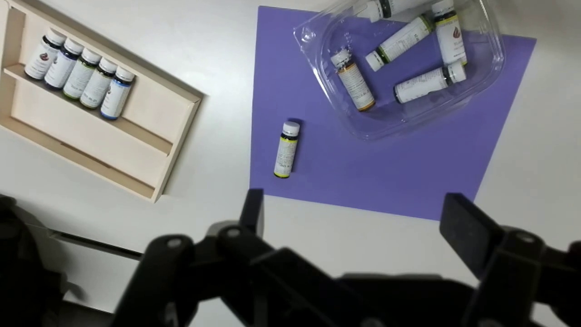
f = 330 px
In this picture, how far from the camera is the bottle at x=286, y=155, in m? About 0.45 m
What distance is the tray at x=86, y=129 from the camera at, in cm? About 50 cm
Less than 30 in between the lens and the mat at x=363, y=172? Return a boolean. True
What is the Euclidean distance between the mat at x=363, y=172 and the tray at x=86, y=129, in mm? About 413 mm
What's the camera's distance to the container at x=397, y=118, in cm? About 44 cm
